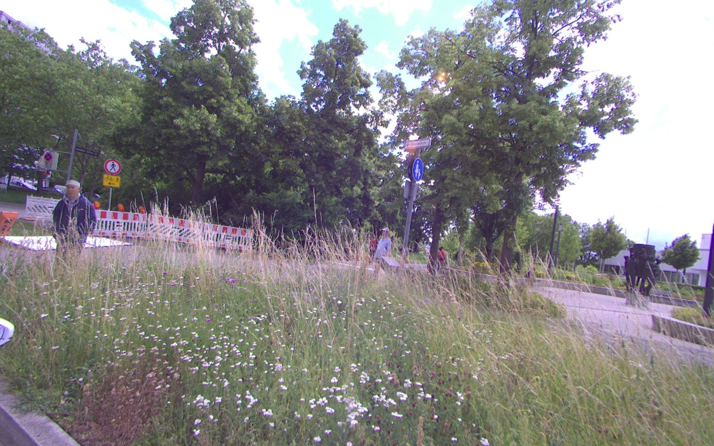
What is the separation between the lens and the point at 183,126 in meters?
14.4

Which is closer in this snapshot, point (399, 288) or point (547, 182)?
point (399, 288)

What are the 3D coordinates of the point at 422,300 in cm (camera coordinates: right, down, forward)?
(99, 100, 567)

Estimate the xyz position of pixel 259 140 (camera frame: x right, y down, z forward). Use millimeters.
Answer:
(-4823, -4295, 17767)

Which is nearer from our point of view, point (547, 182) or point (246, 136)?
point (547, 182)

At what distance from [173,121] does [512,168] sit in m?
13.8

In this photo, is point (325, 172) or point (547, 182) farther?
point (325, 172)

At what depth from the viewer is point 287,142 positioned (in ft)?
58.7

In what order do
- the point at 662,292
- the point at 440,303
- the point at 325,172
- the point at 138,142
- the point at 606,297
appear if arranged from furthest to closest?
1. the point at 662,292
2. the point at 606,297
3. the point at 325,172
4. the point at 138,142
5. the point at 440,303

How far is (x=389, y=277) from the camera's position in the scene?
20.0 ft

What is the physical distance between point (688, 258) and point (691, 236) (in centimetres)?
220

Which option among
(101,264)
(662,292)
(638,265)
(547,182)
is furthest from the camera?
(662,292)

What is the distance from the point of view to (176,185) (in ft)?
69.2

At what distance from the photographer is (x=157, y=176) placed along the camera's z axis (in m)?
20.6

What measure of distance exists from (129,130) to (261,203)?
22.0 feet

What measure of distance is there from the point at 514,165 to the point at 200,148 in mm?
11925

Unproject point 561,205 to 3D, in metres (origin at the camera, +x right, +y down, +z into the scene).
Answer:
(14.04, -1.84, 25.38)

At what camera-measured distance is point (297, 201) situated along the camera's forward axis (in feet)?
51.6

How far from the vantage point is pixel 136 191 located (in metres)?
18.4

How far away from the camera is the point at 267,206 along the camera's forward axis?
17021 millimetres

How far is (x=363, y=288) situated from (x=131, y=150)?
14927 mm

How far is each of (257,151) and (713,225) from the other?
16735 millimetres

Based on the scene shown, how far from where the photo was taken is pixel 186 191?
21.6 m
